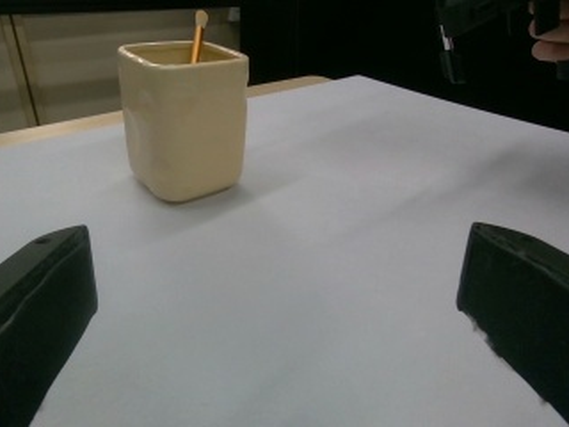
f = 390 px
Find the distance between the cup and the camera.
(A) 515 mm
(B) 275 mm
B
is the cup thinner than 200 mm across
(A) Yes
(B) No
A
Please estimate the real-world length of the cup, taking its longest visible dimension.
(A) 137 mm
(B) 82 mm
A
